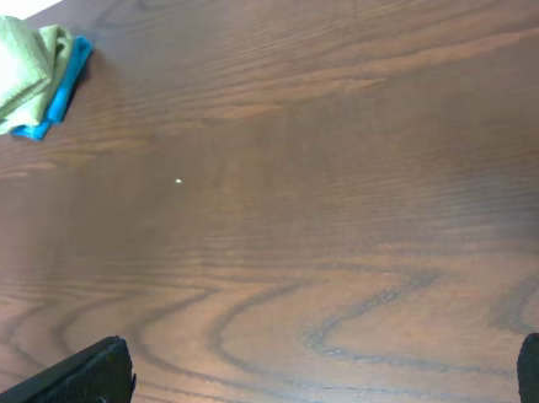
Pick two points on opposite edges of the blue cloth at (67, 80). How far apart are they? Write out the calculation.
Physical size: about 16.1 cm
Opposite edges: (29, 137), (92, 44)
Size in pixels = sqrt((92 - 29)^2 + (137 - 44)^2) = 112 px
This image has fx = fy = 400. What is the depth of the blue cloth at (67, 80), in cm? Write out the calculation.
Depth = focal length * physical size / size in pixels = 400 * 16.1 / 112 = 57.5 cm
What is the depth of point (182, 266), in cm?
39.2
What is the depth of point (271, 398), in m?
0.313
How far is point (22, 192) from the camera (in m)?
0.549
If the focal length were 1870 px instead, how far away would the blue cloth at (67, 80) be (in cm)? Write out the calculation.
Depth = focal length * physical size / size in pixels = 1870 * 16.1 / 112 = 268.8 cm
